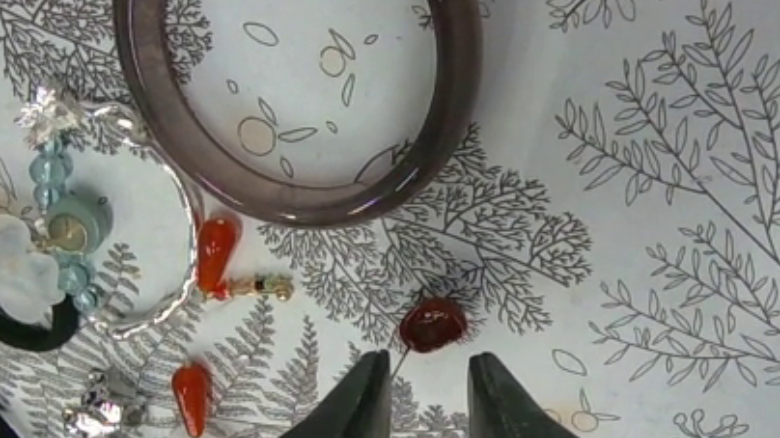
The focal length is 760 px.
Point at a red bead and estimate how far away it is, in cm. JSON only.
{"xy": [192, 383], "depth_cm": 19.9}
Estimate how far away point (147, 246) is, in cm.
19.0
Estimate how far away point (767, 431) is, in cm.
17.1
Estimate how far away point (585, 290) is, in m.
0.167
